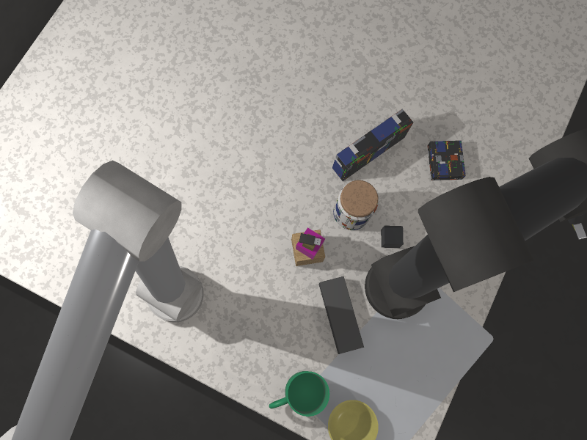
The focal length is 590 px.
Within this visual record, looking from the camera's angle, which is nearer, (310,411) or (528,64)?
(310,411)

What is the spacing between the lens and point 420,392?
3.960ft

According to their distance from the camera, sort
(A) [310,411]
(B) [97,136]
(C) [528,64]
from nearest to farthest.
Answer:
(A) [310,411], (B) [97,136], (C) [528,64]

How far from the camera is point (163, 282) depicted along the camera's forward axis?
0.949 metres

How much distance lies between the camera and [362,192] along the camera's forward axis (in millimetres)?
1182

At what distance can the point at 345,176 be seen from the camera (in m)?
1.277

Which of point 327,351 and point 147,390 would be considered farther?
point 147,390

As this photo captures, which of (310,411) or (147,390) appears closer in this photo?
(310,411)

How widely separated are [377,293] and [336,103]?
1.464 ft

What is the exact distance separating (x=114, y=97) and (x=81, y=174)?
0.192m

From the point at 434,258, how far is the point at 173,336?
24.90 inches

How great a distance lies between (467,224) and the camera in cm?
68.6

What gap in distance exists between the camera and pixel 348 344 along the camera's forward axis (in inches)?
47.02

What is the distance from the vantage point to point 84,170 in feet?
4.235

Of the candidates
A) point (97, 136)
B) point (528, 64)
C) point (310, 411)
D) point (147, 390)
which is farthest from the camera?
point (147, 390)

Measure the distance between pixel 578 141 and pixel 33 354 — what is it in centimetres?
174.8

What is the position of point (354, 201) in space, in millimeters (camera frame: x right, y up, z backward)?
(120, 37, -1177)

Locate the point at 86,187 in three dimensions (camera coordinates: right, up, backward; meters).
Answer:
(-0.236, 0.037, -0.674)

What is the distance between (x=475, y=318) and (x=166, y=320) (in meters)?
0.640

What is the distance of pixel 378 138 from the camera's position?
124.3 centimetres

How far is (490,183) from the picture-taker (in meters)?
0.703

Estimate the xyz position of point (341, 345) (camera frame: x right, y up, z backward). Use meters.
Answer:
(0.097, -0.254, -1.193)

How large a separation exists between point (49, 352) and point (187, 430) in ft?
4.266
